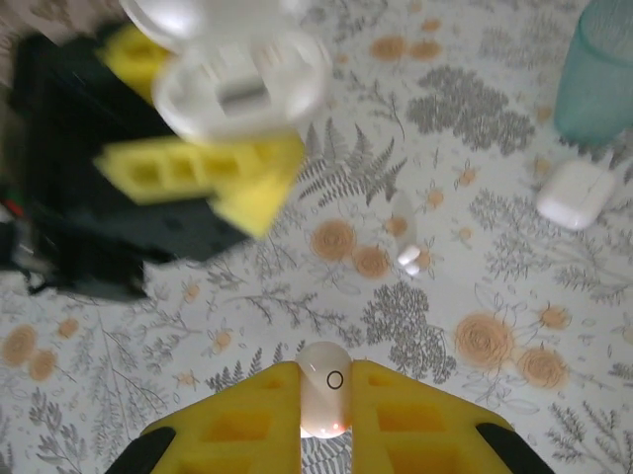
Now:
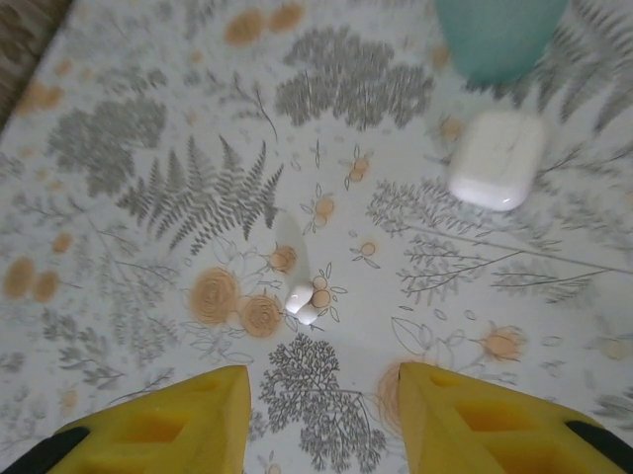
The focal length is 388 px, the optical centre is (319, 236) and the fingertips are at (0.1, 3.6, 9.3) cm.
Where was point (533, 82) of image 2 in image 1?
[608, 150]
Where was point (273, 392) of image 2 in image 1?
[373, 317]
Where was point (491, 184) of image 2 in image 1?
[570, 209]
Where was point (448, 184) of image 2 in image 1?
[535, 203]
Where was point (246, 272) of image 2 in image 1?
[364, 228]
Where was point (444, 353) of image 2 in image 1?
[510, 315]
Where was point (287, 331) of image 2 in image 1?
[391, 277]
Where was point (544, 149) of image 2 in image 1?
[609, 196]
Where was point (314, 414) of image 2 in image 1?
[403, 337]
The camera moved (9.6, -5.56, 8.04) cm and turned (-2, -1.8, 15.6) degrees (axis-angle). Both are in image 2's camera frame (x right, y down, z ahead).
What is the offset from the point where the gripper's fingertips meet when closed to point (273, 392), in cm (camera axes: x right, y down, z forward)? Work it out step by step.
Same point in image 1: (373, 317)
Lens distortion: small
With the camera's turn undone = (373, 317) rotated by (2, 1.8, -15.6) degrees = (403, 284)
Disparity in x = 403 - 273 = 130 px
Pixels from centre = 403 - 319 = 84 px
Depth = (focal length * move right - pixels from centre * move ahead) / disparity = (388 * 9.6 - 84 * 8.04) / 130 = (3724.8 - 675.36) / 130 = 3049.44 / 130 = 23.5 cm
Right of the camera = (x - centre x) * depth / focal length = (273 - 319) * 23.5 / 388 = -2.8 cm
Down from the camera = (y - centre y) * depth / focal length = (392 - 236) * 23.5 / 388 = 9.4 cm
From the fingertips = (right, down, depth) - fingertips = (-2.8, 9.4, 23.5) - (0.1, 3.6, 9.3) = (-2.9, 5.8, 14.2) cm
Between the fingers? no
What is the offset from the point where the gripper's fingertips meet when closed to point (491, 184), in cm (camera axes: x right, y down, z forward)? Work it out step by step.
Same point in image 1: (570, 209)
Lens distortion: small
With the camera's turn undone = (570, 209) rotated by (2, 1.8, -15.6) degrees = (570, 125)
Disparity in x = 570 - 491 = 79 px
Pixels from centre = 570 - 319 = 251 px
Depth = (focal length * move right - pixels from centre * move ahead) / disparity = (388 * 9.6 - 251 * 8.04) / 79 = (3724.8 - 2018.04) / 79 = 1706.76 / 79 = 21.6 cm
Right of the camera = (x - centre x) * depth / focal length = (491 - 319) * 21.6 / 388 = 9.6 cm
Down from the camera = (y - centre y) * depth / focal length = (184 - 236) * 21.6 / 388 = -2.9 cm
From the fingertips = (right, down, depth) - fingertips = (9.6, -2.9, 21.6) - (0.1, 3.6, 9.3) = (9.5, -6.5, 12.3) cm
Between the fingers? no
